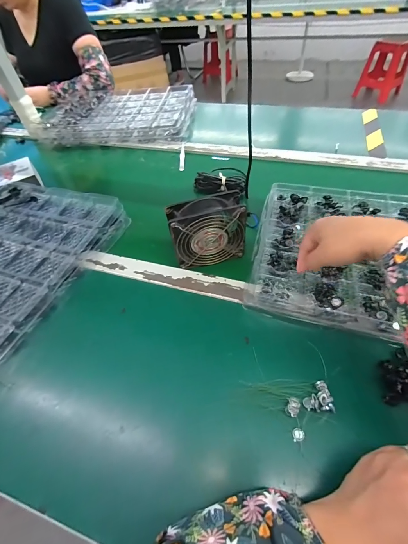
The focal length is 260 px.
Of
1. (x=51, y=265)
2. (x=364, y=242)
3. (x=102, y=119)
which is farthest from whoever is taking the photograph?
(x=102, y=119)

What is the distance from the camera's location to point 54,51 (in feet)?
3.567

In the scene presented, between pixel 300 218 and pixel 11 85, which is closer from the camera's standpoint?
pixel 300 218

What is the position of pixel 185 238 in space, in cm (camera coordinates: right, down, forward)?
(-3.0, -5.2, 41.3)

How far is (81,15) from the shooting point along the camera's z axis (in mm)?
1024

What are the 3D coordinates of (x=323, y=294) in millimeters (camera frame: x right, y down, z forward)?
(172, 32, 379)

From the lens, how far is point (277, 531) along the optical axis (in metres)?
0.207

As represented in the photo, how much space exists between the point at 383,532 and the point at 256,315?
0.245 metres

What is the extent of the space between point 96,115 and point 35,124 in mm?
186

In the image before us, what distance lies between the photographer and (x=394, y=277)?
234mm

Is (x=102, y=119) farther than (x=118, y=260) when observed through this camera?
Yes

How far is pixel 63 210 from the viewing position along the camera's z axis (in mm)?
555

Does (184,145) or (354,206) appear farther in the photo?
(184,145)

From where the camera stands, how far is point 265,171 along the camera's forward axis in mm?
672

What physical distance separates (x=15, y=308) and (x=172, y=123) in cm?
63.0

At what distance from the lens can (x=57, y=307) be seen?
17.33 inches

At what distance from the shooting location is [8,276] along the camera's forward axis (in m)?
0.443

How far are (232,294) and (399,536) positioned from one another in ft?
0.966

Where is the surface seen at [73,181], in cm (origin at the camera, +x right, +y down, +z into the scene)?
(-50.8, -35.2, 102.4)

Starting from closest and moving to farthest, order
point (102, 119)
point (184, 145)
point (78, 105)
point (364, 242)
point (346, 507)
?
1. point (346, 507)
2. point (364, 242)
3. point (184, 145)
4. point (102, 119)
5. point (78, 105)

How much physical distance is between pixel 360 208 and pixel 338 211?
0.039m

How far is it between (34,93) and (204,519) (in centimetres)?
134.8

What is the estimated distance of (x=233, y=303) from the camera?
416 mm
